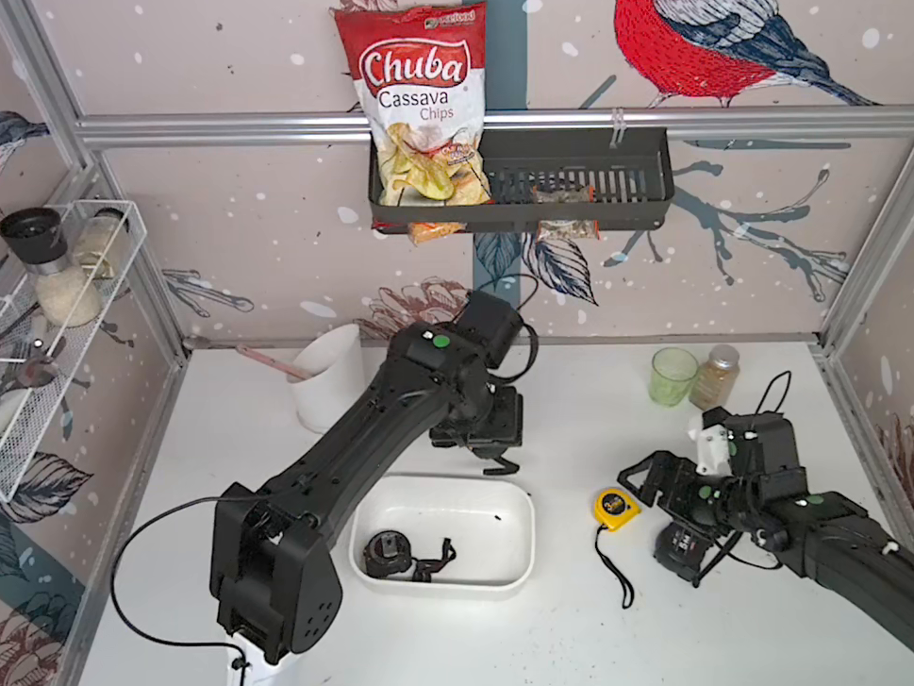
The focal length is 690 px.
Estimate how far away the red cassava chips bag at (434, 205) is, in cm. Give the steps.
Physical size ≈ 14.6 cm
Endpoints: (379, 204), (490, 206)
Size in the image = sqrt((490 - 379)^2 + (206 - 204)^2) = 111 px
Depth = focal length * physical size / size in the image = 690 * 14.6 / 111 = 90.8 cm
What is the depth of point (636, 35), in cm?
90.5
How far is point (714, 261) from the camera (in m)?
1.20
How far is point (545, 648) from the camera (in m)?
0.88
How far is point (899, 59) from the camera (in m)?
0.92
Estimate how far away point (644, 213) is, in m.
0.94
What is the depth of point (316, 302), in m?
1.23
